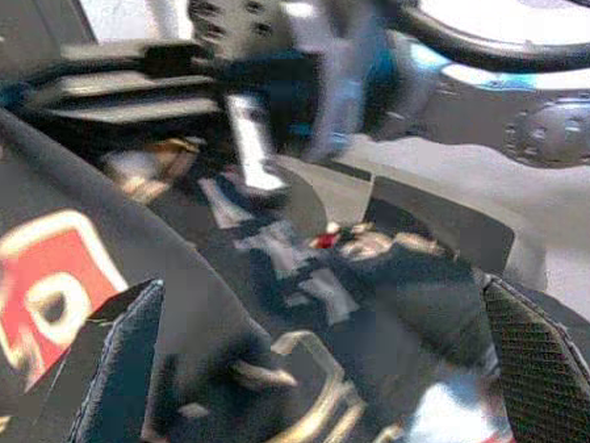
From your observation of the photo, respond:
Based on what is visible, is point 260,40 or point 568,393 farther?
point 260,40

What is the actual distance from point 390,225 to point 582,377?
30.8 centimetres

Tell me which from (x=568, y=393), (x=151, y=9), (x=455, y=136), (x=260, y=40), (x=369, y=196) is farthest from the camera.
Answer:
(x=151, y=9)

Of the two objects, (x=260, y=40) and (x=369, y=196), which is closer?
(x=260, y=40)

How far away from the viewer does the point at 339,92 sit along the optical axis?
194 mm

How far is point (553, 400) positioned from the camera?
8.4 cm

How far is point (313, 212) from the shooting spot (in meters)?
0.398

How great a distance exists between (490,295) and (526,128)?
0.161 m

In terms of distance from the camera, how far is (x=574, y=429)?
0.256ft

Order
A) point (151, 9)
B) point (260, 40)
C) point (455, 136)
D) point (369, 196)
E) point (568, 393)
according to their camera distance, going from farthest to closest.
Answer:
point (151, 9), point (369, 196), point (455, 136), point (260, 40), point (568, 393)

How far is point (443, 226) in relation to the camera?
37.4 cm

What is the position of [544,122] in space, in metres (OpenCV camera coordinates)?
(0.109, -0.043, 0.244)

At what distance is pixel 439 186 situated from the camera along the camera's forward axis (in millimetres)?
384

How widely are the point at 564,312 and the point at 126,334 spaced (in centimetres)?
7.3

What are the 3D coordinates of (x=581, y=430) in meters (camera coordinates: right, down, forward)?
(0.039, 0.029, 0.077)

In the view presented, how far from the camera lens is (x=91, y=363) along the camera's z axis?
0.077m

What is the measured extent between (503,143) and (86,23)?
0.385m

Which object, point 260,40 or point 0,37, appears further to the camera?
point 0,37

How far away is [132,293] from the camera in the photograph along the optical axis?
10.1 cm

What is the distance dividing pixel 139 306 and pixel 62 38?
0.438m

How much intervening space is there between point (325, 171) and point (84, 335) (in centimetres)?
33.9

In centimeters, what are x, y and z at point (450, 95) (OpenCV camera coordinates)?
(6.5, -5.3, 23.1)

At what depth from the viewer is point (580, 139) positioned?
0.248 m
